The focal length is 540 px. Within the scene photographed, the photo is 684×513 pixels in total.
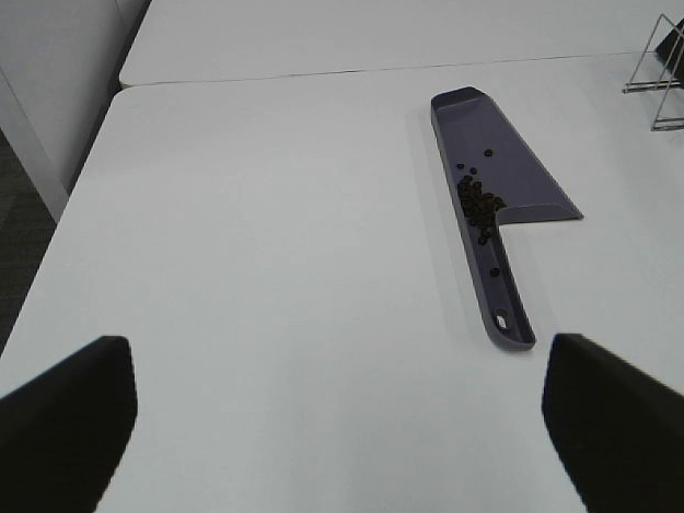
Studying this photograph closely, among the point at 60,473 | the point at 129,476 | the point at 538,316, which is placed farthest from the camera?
the point at 538,316

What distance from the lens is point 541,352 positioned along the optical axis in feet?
1.38

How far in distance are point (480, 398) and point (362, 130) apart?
1.089ft

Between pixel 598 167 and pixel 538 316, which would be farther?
pixel 598 167

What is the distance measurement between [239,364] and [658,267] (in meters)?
0.36

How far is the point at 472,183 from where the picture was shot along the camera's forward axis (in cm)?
55.3

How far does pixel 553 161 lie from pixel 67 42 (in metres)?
0.56

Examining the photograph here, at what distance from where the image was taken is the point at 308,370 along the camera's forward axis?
0.41 m

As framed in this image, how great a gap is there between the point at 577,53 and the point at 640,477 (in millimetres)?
732

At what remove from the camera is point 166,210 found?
53.2 centimetres

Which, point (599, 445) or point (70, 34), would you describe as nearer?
point (599, 445)

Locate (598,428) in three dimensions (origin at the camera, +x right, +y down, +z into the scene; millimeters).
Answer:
(47, 32, 103)

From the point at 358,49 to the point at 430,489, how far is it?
22.42 inches

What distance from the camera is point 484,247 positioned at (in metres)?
0.49

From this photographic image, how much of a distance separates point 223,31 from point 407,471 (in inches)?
25.76

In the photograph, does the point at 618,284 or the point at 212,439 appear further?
the point at 618,284

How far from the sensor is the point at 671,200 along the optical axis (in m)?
0.53

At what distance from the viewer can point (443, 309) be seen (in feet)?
1.47

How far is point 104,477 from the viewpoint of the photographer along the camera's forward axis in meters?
0.11

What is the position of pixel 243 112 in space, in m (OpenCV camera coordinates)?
(-0.117, -0.172, 0.636)

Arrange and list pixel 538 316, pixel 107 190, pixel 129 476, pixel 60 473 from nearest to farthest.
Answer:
pixel 60 473, pixel 129 476, pixel 538 316, pixel 107 190

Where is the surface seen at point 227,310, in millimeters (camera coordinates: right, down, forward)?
(-96, 45, 453)

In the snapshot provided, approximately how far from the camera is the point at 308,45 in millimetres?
737
